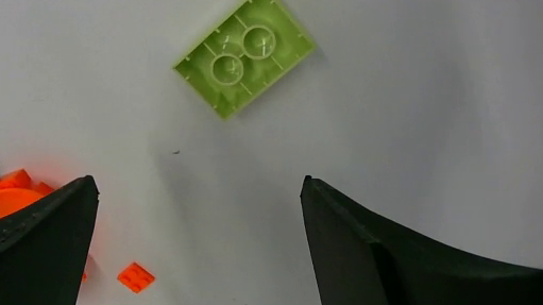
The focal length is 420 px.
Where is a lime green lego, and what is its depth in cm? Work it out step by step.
Location: (259, 43)
Endpoints: (202, 96), (289, 14)
Span in pixels = sqrt((289 - 202)^2 + (96 - 14)^2) = 120 px
Physical span: about 4.5 cm
Depth = focal length * physical span / span in pixels = 420 * 4.5 / 120 = 15.8 cm
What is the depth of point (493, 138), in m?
0.184
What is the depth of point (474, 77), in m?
0.173
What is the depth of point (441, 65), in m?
0.173
